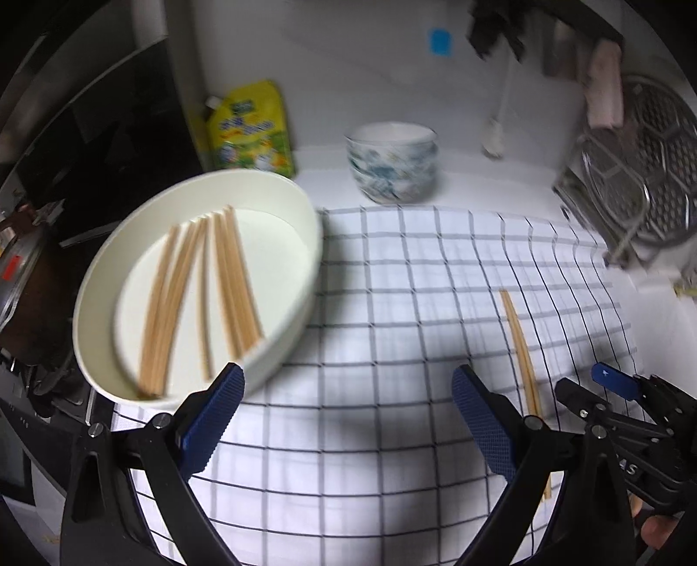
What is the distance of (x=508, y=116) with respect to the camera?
1.068 ft

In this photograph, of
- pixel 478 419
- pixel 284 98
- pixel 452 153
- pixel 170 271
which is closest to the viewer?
pixel 478 419

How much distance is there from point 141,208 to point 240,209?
5.68 inches

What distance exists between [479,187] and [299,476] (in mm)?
481

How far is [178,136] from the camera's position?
0.913 ft

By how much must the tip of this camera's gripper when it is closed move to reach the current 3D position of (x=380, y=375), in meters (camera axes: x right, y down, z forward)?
(0.028, 0.039, 0.096)

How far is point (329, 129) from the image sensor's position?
37.3 centimetres

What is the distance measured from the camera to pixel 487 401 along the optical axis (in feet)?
0.26

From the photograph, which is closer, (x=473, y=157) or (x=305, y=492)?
(x=305, y=492)

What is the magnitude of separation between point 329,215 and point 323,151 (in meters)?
0.15

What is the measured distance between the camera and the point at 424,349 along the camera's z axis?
239 mm

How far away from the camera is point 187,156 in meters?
0.31

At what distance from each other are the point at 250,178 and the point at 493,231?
31.8 cm

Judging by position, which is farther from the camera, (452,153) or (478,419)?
(452,153)

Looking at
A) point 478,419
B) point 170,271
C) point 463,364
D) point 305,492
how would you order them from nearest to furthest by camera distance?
point 478,419 → point 305,492 → point 463,364 → point 170,271

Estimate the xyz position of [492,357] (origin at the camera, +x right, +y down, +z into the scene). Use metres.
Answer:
(0.142, 0.065, 0.231)

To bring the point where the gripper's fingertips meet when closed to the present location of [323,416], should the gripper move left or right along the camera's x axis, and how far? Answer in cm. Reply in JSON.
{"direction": "left", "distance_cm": 2.1}

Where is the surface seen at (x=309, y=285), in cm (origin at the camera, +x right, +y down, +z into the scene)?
(-2.8, -0.5, 19.2)

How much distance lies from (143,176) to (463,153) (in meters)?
0.55

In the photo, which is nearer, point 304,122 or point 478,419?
point 478,419

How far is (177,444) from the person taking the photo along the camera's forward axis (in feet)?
0.19

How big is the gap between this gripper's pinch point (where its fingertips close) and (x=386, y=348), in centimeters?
11.8

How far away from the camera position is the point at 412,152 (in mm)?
272

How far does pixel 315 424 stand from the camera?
0.20 metres

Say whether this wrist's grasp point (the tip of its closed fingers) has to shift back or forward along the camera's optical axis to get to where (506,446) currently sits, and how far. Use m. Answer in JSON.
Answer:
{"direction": "back", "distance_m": 0.070}

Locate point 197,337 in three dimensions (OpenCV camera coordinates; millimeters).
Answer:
(-142, 43, 221)

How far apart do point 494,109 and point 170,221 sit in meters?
0.54
